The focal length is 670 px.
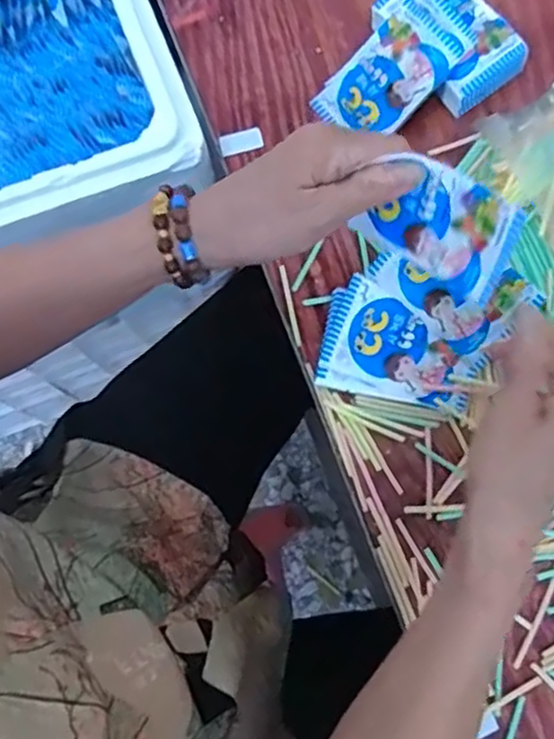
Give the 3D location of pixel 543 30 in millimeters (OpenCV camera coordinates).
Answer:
(213, -270, 524)

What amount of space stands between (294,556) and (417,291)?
2.224 ft

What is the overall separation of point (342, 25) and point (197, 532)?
42.6cm

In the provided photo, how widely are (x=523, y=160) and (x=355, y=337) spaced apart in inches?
6.65

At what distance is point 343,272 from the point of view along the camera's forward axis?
49.4cm

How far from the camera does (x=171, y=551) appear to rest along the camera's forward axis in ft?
1.604

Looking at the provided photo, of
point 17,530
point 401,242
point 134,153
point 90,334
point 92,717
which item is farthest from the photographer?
point 90,334

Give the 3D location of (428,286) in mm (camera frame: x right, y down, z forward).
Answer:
(106, -57, 461)

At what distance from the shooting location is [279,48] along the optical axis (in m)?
0.543

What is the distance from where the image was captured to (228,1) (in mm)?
559

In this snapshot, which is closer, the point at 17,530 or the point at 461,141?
the point at 17,530

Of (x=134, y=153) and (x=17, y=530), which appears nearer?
(x=17, y=530)

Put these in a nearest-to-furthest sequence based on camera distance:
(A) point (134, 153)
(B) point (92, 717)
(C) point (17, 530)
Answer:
(B) point (92, 717) < (C) point (17, 530) < (A) point (134, 153)

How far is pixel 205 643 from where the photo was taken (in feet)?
1.426

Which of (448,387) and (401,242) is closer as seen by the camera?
(401,242)

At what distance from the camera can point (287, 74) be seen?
0.540 meters

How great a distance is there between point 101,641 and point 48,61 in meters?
0.557

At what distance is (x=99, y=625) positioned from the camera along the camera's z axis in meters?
0.355

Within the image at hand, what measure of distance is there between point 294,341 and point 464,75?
0.237 meters

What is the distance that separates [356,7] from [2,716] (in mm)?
547

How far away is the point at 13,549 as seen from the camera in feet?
1.045

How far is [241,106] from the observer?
53.7cm

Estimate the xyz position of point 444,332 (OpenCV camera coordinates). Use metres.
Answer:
(0.117, -0.026, 0.458)
